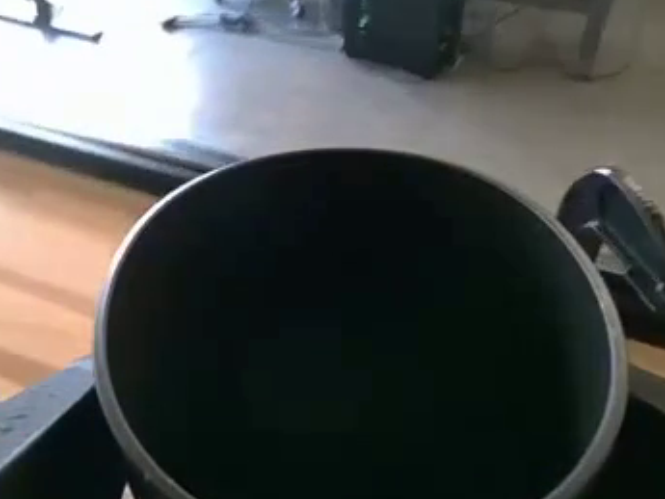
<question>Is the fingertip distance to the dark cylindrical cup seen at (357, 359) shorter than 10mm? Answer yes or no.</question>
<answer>No.</answer>
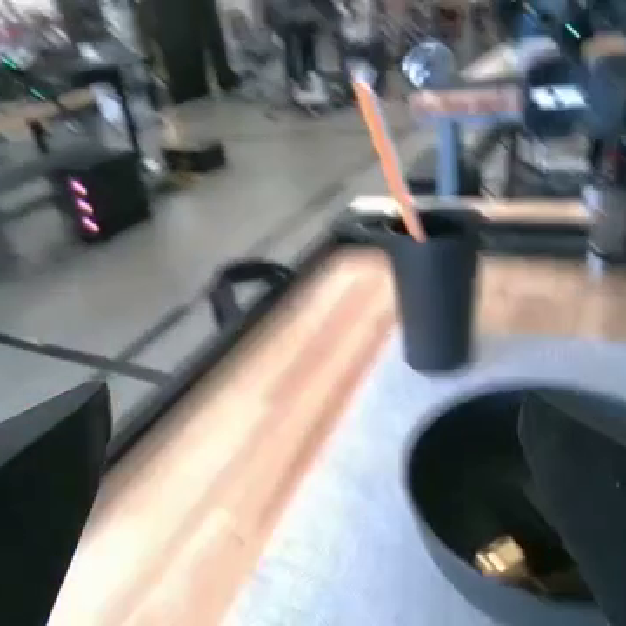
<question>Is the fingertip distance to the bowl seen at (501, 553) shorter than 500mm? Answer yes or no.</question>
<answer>Yes.</answer>
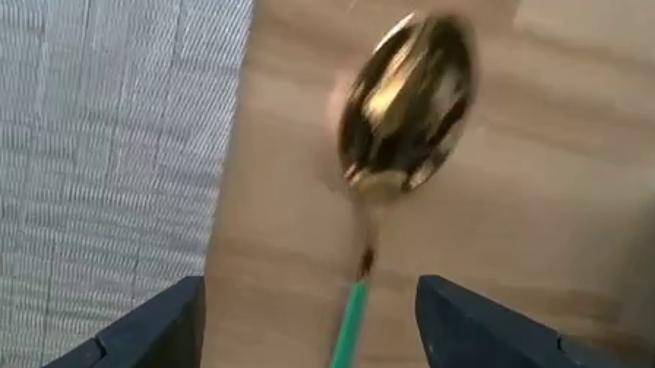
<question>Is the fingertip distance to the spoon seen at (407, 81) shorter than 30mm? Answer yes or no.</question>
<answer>No.</answer>
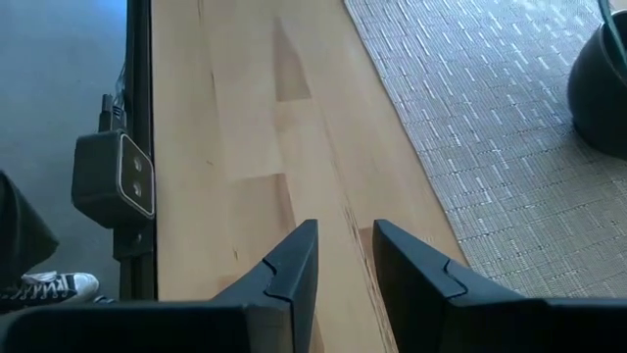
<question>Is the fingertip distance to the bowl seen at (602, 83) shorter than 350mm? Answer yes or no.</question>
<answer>Yes.</answer>
